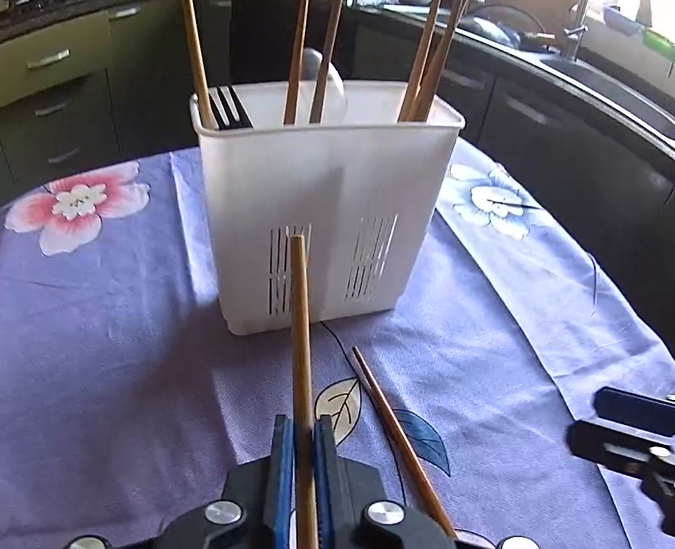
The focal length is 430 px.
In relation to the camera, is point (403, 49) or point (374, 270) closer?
point (374, 270)

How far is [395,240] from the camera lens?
0.900 ft

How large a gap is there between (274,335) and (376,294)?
78 millimetres

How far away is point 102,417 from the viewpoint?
23.6cm

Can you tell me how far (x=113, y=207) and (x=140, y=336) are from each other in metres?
0.18

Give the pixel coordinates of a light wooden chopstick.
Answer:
(303, 341)

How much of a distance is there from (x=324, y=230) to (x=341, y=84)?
9.2cm

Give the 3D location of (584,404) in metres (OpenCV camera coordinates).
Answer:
(0.196, 0.095, 0.288)

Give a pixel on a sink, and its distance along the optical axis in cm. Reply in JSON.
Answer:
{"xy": [614, 88], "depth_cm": 90.8}

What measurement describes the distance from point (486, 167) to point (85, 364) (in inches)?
19.84

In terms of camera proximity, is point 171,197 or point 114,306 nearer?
point 114,306

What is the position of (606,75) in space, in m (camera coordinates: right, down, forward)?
(0.745, -0.565, 0.931)

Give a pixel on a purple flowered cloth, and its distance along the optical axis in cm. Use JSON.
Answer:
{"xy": [108, 313], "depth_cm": 29.7}

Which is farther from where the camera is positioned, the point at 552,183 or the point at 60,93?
the point at 60,93

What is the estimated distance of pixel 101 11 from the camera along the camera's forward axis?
1.16 m

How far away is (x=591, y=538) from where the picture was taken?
21.3cm

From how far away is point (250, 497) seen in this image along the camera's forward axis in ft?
0.27

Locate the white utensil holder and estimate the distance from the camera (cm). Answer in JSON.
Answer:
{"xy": [329, 201], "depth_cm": 23.3}

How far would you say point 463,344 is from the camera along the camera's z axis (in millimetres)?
317

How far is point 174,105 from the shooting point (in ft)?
5.51

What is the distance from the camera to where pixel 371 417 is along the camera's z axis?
0.27 metres
